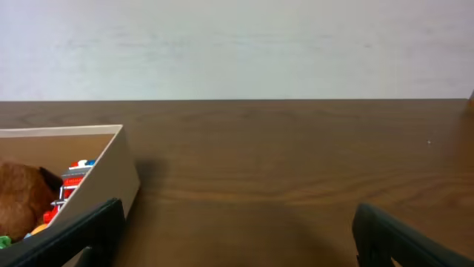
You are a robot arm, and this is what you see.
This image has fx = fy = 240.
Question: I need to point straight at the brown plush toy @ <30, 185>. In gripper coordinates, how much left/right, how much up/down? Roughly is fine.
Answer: Left 23 centimetres, down 9 centimetres

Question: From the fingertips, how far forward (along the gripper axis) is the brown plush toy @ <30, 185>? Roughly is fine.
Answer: 14 centimetres

